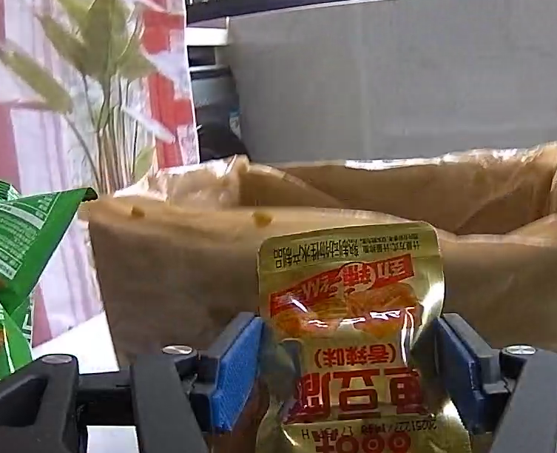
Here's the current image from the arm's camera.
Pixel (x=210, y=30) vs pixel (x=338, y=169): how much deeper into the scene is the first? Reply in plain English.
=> by 41.5 inches
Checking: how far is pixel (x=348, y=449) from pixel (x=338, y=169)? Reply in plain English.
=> About 14.3 inches.
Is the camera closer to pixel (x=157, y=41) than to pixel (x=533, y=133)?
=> Yes
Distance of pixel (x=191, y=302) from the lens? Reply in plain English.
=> Around 12.3 inches.
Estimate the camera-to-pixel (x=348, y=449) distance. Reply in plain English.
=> Roughly 4.4 inches.
